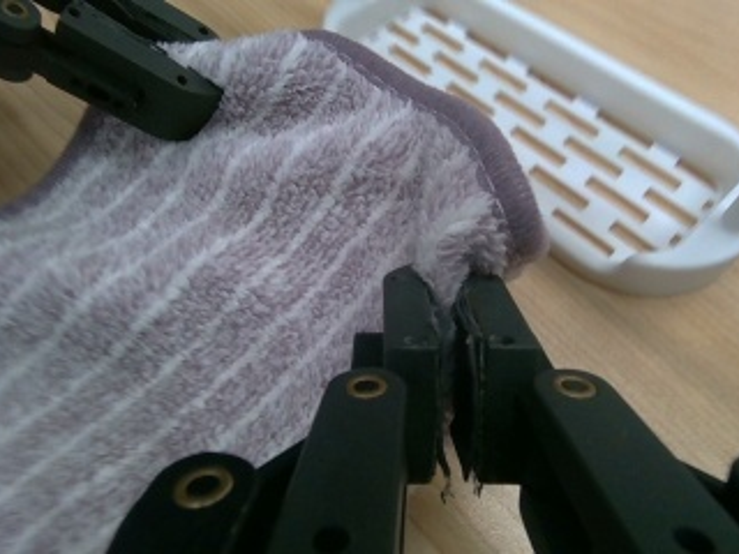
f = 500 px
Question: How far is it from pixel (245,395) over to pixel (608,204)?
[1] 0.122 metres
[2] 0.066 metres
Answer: [1] 0.122 metres

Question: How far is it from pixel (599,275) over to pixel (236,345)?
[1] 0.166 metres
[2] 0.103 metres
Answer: [2] 0.103 metres

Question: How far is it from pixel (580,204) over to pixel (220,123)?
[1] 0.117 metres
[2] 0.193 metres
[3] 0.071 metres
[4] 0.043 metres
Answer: [1] 0.117 metres

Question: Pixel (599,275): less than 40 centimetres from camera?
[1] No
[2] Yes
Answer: [2] Yes

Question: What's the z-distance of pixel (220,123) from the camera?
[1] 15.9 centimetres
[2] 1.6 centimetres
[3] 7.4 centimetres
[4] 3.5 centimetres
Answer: [1] 15.9 centimetres

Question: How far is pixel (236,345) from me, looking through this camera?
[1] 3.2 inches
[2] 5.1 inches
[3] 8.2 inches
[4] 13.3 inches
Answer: [2] 5.1 inches

